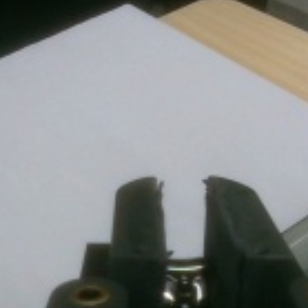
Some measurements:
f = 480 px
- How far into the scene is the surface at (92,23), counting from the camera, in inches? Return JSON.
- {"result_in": 14.3}
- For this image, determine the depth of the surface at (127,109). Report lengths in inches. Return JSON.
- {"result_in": 11.4}
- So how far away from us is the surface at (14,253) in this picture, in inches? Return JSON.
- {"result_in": 8.5}
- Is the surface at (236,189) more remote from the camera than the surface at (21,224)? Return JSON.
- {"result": false}
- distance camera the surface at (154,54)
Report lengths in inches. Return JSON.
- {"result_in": 13.0}
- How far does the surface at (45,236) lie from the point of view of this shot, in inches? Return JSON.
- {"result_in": 8.7}
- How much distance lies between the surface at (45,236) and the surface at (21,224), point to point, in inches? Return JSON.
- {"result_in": 0.6}
